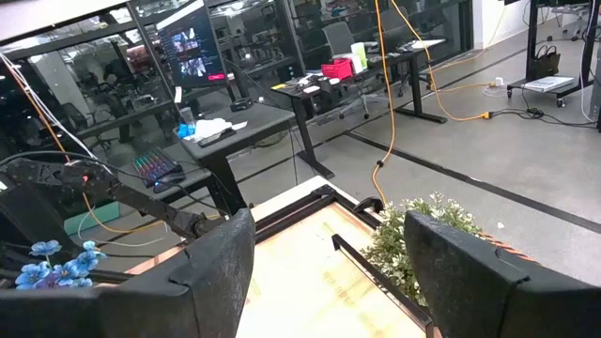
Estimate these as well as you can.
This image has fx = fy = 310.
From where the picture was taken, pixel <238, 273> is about 3.4 in away.
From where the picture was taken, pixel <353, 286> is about 17.3 in away.
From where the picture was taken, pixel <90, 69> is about 119.9 in away.
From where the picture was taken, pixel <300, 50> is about 155.3 in away.
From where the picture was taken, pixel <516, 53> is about 177.1 in away.
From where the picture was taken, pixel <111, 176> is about 23.1 in away.
